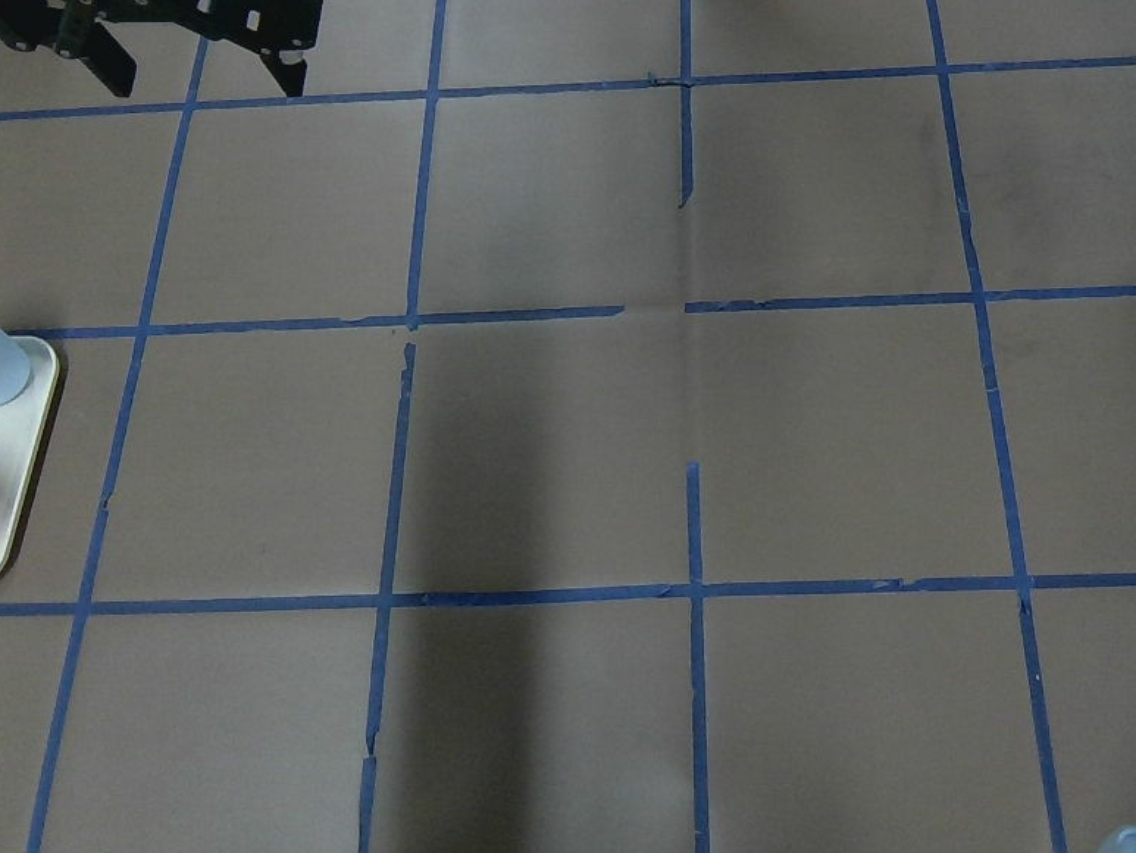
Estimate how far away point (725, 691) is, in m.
0.75
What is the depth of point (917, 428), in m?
0.83
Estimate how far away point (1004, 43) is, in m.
0.98
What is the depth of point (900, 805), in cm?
71.5
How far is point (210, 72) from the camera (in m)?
1.02
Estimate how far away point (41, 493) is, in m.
0.84
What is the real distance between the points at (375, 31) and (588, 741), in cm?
70.5
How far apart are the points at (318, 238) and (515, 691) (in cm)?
44.2
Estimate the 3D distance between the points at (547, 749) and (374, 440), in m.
0.28
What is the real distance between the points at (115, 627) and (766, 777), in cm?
51.2
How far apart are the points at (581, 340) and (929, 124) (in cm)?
37.9
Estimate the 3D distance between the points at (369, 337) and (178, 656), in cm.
28.9
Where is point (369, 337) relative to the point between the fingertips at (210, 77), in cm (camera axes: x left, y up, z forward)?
2.1, -14.0, 35.8
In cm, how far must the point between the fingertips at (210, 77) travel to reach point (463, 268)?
38.6
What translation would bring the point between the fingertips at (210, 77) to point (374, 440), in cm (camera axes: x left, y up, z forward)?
0.5, -22.5, 31.6
